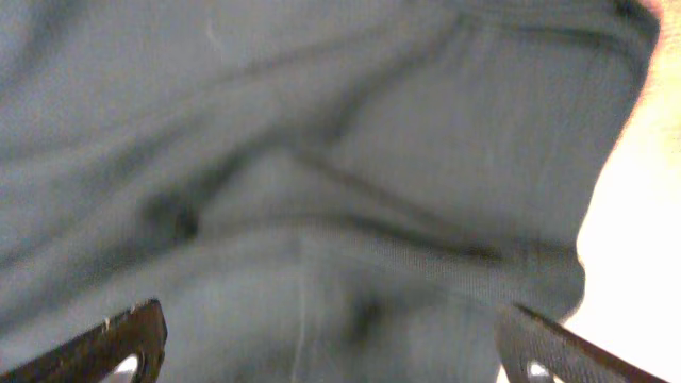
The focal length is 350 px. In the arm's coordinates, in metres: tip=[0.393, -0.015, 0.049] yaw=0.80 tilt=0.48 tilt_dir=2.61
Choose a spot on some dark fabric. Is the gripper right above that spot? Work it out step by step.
Dark fabric: pixel (303, 165)
Spot straight below the gripper: (353, 271)
Offset right in the image ≈ -0.024 m
Offset up in the image ≈ 0.048 m
Image right, in the arm's axes = (cos(yaw), sin(yaw)) = (cos(0.80), sin(0.80)) = (0.697, 0.717)
Image up, in the arm's axes = (-sin(yaw), cos(yaw)) = (-0.717, 0.697)
Move = offset right * image right + offset up * image up = -0.024 * (0.697, 0.717) + 0.048 * (-0.717, 0.697) = (-0.051, 0.016) m
Target = tip + move = (0.393, -0.015) + (-0.051, 0.016) = (0.342, 0.001) m
Length of the move = sqrt((-0.051)^2 + 0.016^2) = 0.053 m
Lined up (within 0.02 m)? 0.053 >= 0.02, so no
